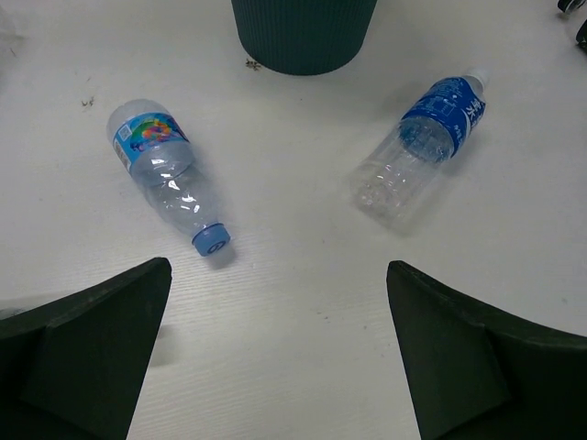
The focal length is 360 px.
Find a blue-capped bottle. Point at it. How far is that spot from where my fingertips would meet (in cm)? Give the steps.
Where the fingertips would meet: at (276, 266), depth ≈ 14.9 cm
Blue-capped bottle: at (151, 146), depth ≈ 32.0 cm
Forward = object depth − fingertip depth = 32.0 − 14.9 = 17.1 cm
Right of the fingertips ≈ -11.8 cm
Down from the fingertips ≈ -8.8 cm
Total distance = √(forward² + right² + down²) = √(17.1² + (-11.8)² + (-8.8)²) = 22.6 cm
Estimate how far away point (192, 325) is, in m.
0.318
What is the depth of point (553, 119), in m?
0.422
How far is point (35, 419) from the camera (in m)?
0.075
